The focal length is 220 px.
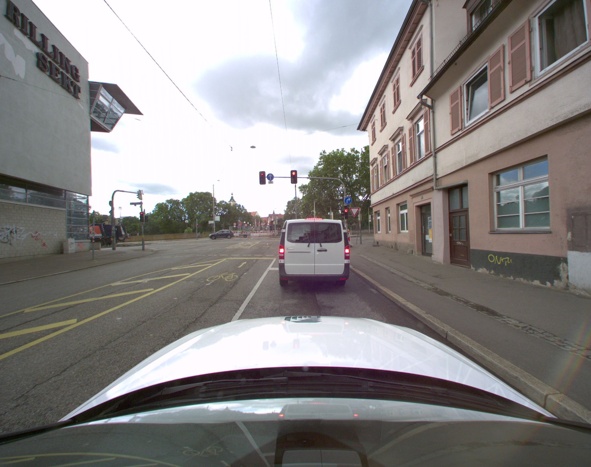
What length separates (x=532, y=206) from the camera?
576cm

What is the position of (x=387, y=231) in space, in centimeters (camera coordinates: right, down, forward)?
(639, -6, 1611)

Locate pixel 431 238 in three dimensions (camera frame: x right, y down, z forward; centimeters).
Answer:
(613, 28, 1030)

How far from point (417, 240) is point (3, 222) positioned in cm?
2292

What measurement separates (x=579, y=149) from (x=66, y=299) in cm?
1180

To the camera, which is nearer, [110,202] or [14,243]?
[14,243]

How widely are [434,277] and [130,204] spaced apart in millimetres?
21304

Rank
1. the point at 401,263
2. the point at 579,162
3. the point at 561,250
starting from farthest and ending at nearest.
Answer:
the point at 401,263 > the point at 561,250 > the point at 579,162

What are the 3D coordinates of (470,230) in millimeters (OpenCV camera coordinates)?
(5876, -58, 7615)

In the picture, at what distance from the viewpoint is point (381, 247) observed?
16116 mm

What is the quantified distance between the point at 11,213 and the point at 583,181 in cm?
2429

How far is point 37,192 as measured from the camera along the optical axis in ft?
48.1

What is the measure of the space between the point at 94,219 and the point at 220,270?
1075 centimetres

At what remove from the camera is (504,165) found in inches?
247

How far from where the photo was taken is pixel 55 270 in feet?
33.4

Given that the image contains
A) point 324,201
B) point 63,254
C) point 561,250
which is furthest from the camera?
point 324,201

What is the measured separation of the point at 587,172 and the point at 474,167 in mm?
3015

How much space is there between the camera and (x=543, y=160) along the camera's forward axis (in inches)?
211

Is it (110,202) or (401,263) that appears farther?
(110,202)

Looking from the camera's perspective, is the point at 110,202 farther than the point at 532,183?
Yes

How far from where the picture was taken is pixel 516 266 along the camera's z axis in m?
6.04

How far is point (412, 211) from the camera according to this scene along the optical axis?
38.6 ft

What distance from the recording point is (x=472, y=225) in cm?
751
